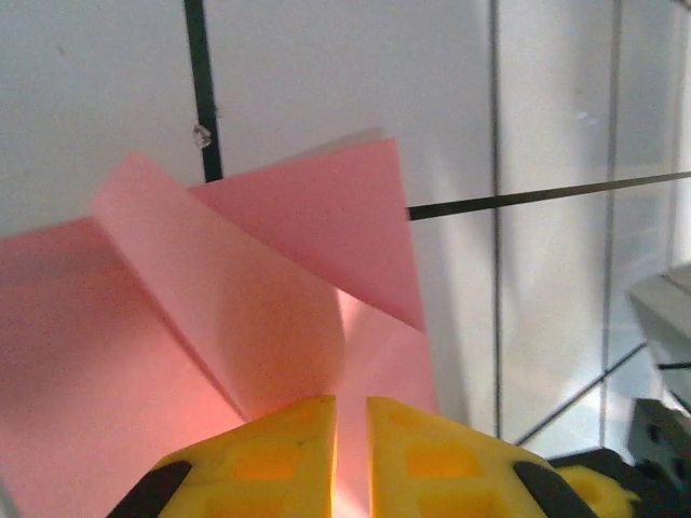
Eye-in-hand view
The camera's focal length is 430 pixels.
Operator: The pink-red paper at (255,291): how far in front of the fingers, along the direction the hand points? Roughly is fine. Tell me briefly.
Robot: 12 millimetres ahead.
Operator: Left or right of the claw is the pink-red paper? Answer in a sentence.
Robot: That's left.
